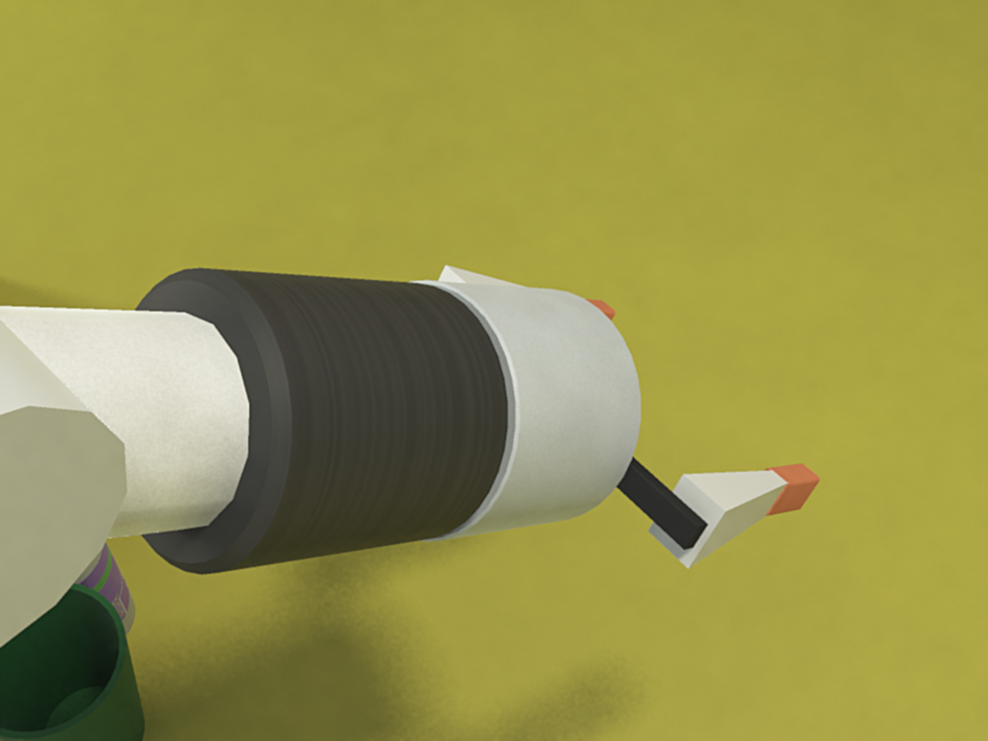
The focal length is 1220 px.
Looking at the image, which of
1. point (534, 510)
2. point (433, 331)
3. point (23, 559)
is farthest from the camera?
point (534, 510)

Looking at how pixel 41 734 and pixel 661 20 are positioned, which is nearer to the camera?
pixel 41 734

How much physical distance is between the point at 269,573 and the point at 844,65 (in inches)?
22.82

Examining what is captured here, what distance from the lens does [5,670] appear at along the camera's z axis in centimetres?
56.4

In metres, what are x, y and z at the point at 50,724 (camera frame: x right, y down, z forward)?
(-0.220, 0.176, 0.605)

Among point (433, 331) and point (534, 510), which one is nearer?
point (433, 331)

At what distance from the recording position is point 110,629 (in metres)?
0.562

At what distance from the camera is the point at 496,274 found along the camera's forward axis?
2.597 ft

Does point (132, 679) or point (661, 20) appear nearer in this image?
point (132, 679)

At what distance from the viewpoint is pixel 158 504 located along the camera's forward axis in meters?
0.256

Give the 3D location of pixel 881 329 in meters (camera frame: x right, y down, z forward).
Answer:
(0.246, -0.026, 0.773)

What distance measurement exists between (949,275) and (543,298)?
20.82 inches

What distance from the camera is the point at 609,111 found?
886 mm

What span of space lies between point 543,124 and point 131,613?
447mm

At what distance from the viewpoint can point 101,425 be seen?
0.222 metres

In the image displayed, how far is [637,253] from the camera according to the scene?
80.6 cm

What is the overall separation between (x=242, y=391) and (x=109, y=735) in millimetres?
349

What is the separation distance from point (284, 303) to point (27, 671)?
1.260ft

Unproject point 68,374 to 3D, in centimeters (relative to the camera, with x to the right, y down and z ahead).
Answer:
(-8.3, 0.1, 23.8)

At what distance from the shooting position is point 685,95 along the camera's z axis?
89.9 centimetres

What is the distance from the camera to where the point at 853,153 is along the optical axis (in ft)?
2.844

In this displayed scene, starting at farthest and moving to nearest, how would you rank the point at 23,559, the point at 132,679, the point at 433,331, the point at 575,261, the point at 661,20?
the point at 661,20 > the point at 575,261 > the point at 132,679 > the point at 433,331 > the point at 23,559

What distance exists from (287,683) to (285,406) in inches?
15.68
